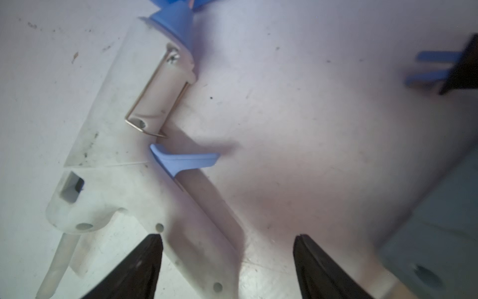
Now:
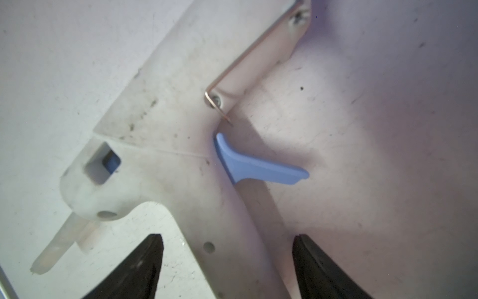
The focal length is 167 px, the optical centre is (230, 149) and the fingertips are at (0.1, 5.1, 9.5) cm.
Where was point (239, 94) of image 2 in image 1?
[158, 114]
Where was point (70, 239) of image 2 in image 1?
[64, 261]
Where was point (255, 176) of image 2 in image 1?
[185, 167]
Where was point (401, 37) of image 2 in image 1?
[263, 46]
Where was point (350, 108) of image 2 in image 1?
[246, 102]
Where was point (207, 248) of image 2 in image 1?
[158, 228]
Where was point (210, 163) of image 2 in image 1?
[148, 166]
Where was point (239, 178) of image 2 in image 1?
[175, 172]
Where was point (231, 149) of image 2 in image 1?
[162, 153]
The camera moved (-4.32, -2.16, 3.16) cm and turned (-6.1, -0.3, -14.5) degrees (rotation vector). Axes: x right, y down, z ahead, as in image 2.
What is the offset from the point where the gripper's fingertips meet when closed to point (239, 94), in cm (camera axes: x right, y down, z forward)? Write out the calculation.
In image 1: (158, 114)
Lens distortion: small
Corrected for the turn = (158, 114) rotated by (6.1, 0.3, 14.5) degrees = (170, 78)
Shift in x = 170 - 239 = -69 px
Pixels from centre = 170 - 230 = -60 px
Depth = (focal length * move right - pixels from centre * move ahead) / shift = (167 * (-4.32) - (-60) * 3.16) / (-69) = (-721.44 - (-189.6)) / (-69) = -531.84 / (-69) = 7.7 cm
Right of the camera: about 0.4 cm
Down from the camera: about -2.3 cm
From the fingertips = (right, down, depth) - fingertips = (0.4, -2.3, 7.7) - (0.1, 5.1, 9.5) = (0.3, -7.4, -1.8) cm
Would closing now pinch that exact spot? no
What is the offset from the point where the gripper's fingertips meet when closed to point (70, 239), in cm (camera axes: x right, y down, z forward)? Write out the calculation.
In image 1: (64, 261)
Lens distortion: small
Corrected for the turn = (64, 261) rotated by (6.1, 0.3, 14.5) degrees = (54, 195)
Shift in y = 195 - 239 = -44 px
Pixels from centre = 195 - 149 = 46 px
Depth = (focal length * move down - pixels from centre * move ahead) / shift = (167 * (-2.16) - 46 * 3.16) / (-44) = (-360.72 - 145.36) / (-44) = -506.08 / (-44) = 11.5 cm
Right of the camera: about -11.1 cm
Down from the camera: about 5.8 cm
From the fingertips = (right, down, depth) - fingertips = (-11.1, 5.8, 11.5) - (0.1, 5.1, 9.5) = (-11.2, 0.7, 2.0) cm
Would closing now pinch that exact spot? no
